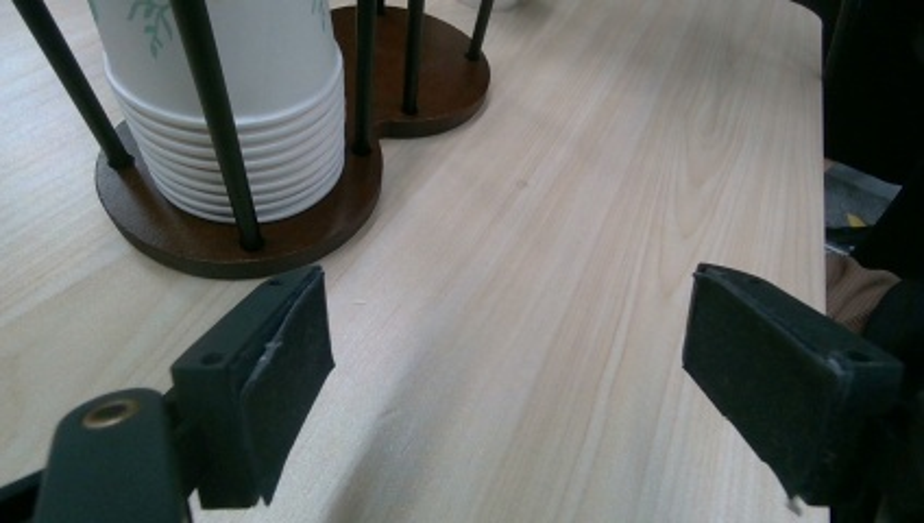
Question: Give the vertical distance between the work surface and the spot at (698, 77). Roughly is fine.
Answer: about 0 centimeters

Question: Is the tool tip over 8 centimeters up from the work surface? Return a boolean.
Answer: false

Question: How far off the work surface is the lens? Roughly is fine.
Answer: about 15 centimeters

